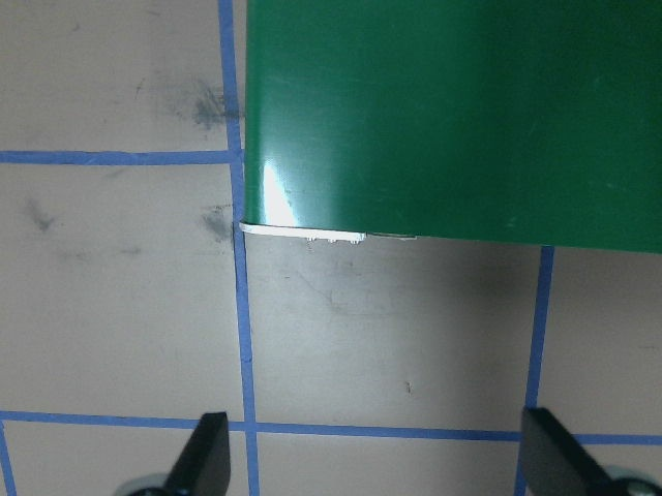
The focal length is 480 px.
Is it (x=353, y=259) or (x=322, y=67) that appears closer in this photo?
(x=322, y=67)

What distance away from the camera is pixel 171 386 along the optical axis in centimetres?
42.2

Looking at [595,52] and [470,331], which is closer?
[595,52]

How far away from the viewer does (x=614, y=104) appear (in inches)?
10.92

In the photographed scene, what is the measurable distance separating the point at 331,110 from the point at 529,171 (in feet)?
0.407

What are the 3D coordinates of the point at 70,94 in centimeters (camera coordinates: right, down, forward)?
(-20.3, -11.7, 36.6)

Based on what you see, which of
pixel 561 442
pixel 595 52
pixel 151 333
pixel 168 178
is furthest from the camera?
pixel 151 333

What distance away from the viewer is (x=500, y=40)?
27.3 cm

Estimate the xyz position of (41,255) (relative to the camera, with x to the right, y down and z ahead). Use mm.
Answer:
(-246, 7, 400)

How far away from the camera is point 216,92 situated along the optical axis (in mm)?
358

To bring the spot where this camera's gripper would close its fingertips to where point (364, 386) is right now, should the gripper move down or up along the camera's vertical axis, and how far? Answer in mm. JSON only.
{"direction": "down", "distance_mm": 62}

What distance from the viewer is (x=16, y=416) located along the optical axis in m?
0.440

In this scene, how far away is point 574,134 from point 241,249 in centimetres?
25.1

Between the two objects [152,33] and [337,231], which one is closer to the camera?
[337,231]

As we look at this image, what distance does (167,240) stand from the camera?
1.279ft

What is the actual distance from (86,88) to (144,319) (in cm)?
19.1

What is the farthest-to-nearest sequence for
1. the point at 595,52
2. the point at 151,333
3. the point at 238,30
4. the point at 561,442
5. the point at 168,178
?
1. the point at 151,333
2. the point at 168,178
3. the point at 238,30
4. the point at 595,52
5. the point at 561,442

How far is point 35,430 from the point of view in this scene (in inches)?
17.46

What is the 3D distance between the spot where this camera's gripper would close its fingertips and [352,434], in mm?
283

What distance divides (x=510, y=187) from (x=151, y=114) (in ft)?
0.873

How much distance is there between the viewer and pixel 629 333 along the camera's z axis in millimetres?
383

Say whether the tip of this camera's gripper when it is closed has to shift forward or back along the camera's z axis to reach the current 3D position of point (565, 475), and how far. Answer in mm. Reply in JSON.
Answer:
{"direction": "back", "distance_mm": 43}

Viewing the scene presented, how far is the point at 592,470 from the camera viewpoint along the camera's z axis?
4.35 inches

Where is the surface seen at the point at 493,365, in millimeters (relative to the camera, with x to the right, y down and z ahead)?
(132, 98, 398)

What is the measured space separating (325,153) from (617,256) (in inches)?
9.65

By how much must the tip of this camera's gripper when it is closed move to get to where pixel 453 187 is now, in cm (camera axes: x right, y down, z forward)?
(6.0, -9.5, 13.1)

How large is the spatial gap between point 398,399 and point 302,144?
23.9 cm
